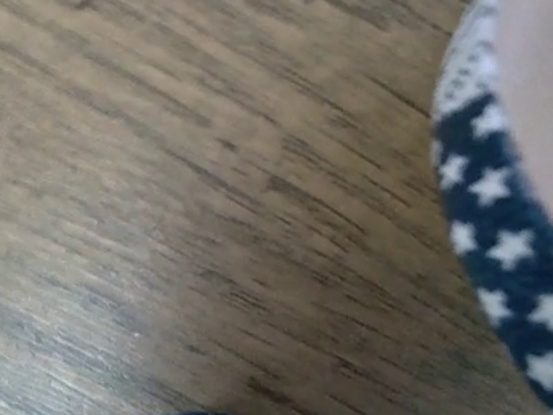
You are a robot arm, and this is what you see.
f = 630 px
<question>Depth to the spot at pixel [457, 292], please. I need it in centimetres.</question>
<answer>8.8</answer>
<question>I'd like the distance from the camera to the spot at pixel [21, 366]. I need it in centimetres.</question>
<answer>9.2</answer>
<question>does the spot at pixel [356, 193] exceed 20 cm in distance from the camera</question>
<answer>No.</answer>
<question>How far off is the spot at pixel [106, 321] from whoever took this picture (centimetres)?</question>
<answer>9.0</answer>
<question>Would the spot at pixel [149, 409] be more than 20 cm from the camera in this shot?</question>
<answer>No.</answer>
